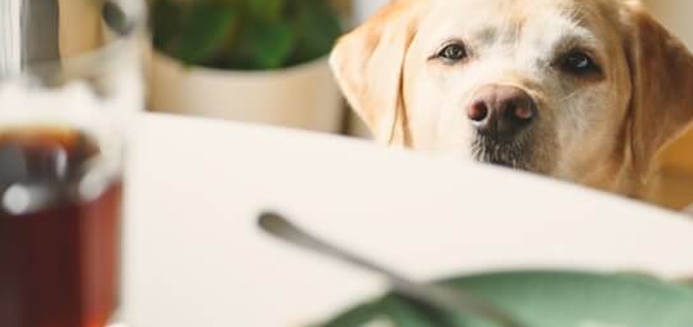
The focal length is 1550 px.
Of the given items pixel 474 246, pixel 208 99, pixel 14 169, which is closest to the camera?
pixel 14 169

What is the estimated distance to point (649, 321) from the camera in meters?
0.76

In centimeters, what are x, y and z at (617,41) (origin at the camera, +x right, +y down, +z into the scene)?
(24, -11, 139)

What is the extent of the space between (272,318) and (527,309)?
5.1 inches

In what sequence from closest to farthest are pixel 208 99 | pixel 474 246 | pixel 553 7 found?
pixel 474 246
pixel 553 7
pixel 208 99

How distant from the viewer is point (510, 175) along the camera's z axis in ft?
3.06

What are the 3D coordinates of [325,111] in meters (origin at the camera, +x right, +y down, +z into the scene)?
(-0.04, -0.09, 2.56)

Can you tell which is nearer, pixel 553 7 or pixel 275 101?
pixel 553 7

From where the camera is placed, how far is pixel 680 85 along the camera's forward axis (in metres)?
1.43

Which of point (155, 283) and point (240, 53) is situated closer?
point (155, 283)

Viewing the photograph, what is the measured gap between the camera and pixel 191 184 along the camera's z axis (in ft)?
3.02

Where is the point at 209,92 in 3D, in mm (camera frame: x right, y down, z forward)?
(-218, -113, 2461)

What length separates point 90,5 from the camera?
2.60 ft

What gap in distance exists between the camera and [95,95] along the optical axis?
710 millimetres

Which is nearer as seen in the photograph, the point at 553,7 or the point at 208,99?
the point at 553,7

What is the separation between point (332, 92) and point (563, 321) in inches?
71.3

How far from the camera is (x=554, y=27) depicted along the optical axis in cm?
135

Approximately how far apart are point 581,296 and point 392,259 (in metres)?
0.11

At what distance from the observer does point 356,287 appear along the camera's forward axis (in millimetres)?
817

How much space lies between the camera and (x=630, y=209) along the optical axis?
891 mm

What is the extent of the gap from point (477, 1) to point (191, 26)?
1.19 m

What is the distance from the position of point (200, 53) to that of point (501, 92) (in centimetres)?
120

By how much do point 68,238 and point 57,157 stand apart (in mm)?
48
